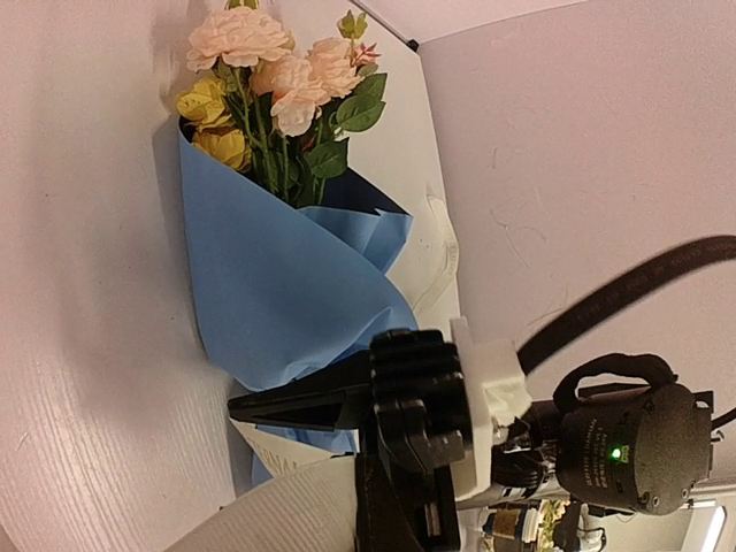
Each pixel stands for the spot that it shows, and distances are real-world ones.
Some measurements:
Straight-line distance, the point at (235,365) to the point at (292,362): 4.2 cm.
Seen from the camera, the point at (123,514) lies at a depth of 20.1 cm.
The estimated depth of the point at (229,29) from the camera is 22.5 cm.
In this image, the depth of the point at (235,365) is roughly 25.8 cm.
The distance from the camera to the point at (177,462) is 24.8 cm.
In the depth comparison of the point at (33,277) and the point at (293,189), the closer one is the point at (33,277).
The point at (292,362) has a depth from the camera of 25.3 cm.
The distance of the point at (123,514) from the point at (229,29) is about 34.5 cm.
